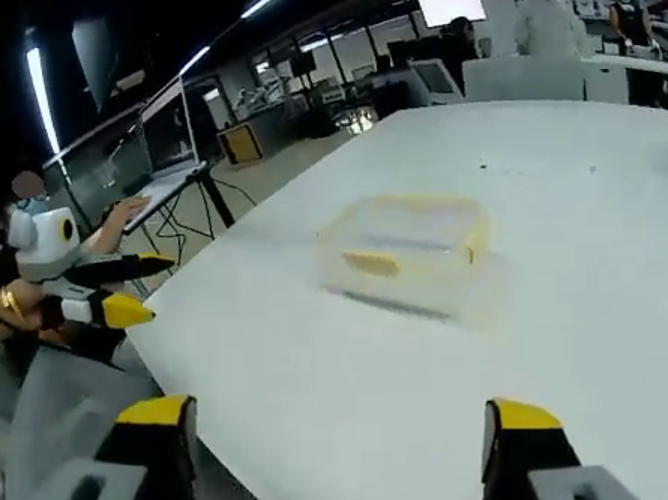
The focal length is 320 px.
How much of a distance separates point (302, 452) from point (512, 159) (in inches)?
22.65

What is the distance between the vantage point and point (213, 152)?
5511 mm

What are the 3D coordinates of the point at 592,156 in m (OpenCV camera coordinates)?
(0.483, -0.175, 0.426)

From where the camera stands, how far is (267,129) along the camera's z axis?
4.692m

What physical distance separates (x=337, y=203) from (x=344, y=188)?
0.066 m

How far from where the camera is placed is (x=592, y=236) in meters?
0.286

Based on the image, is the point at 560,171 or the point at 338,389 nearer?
the point at 338,389

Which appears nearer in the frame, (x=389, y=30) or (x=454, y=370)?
(x=454, y=370)

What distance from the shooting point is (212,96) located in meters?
5.189

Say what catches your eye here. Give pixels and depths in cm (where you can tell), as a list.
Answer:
- container (404, 253)
- laptop (165, 143): 76.3 cm

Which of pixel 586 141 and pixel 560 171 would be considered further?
pixel 586 141

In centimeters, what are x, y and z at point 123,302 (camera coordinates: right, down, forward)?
(-19.3, 4.8, 24.2)

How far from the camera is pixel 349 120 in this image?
15.796 ft

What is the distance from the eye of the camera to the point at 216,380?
0.322 metres

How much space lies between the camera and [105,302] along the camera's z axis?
0.765 feet

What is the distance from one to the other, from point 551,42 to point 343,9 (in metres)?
4.190

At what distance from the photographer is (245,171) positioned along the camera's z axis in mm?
4548

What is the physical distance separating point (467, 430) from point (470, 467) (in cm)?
3.1
